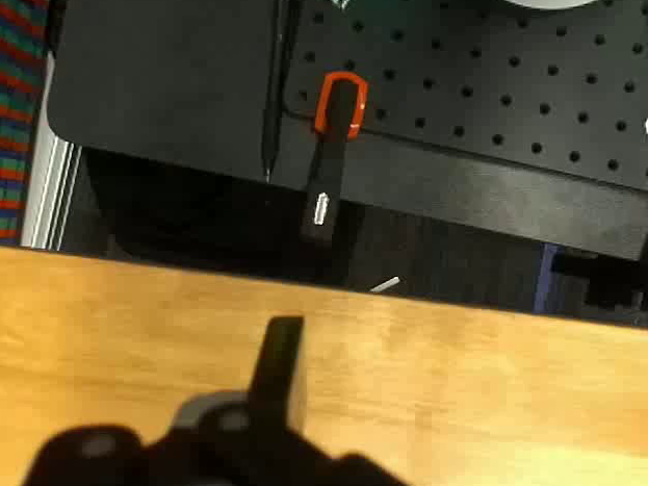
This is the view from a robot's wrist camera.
**the depth at the surface at <632, 0> in meters? Leave out the unit.**
0.480

**How much further away from here is the surface at <488, 124> than the surface at <490, 372> in meters? Leave out the unit.**
0.088

**distance camera the surface at <468, 107>
Report lengths in meters. Leave out the unit.**
0.483

**Which object, the surface at <443, 442> or the surface at <508, 10>, has more distance to the camera?**
surface at <508, 10>

**Tell me how far it is between the surface at <490, 372> and the surface at <632, 0>. Report lengths in meters. Leave out the unit.**
0.264

